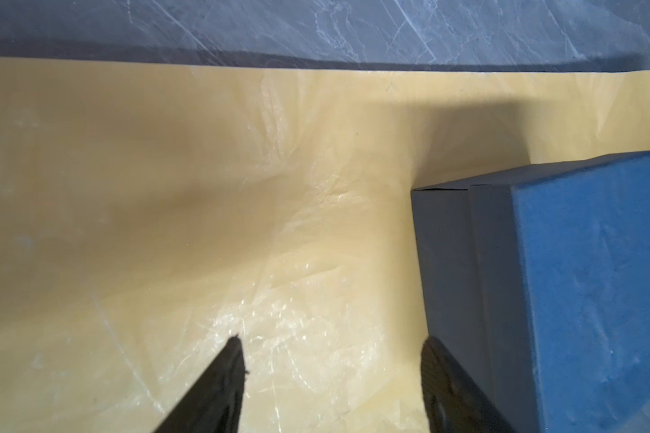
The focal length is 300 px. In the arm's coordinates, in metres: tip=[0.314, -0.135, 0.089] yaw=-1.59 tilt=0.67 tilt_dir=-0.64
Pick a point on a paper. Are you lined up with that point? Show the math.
Paper: pixel (173, 208)
Spot straight below the gripper: (279, 292)
Gap right in the picture ≈ -0.052 m
Gap up in the picture ≈ 0.043 m
Picture right, in the arm's axes = (cos(yaw), sin(yaw)) = (cos(-1.59), sin(-1.59)) = (-0.019, -1.000)
Picture up, in the arm's axes = (-sin(yaw), cos(yaw)) = (1.000, -0.019)
Move = gap right × picture right + gap up × picture up = -0.052 × (-0.019, -1.000) + 0.043 × (1.000, -0.019) = (0.044, 0.051) m
Target = tip + move = (0.314, -0.135) + (0.044, 0.051) = (0.358, -0.084) m
Distance to move = √(0.044² + 0.051²) = 0.067 m
Lined up (within 0.02 m)? 0.067 ≥ 0.02, so no
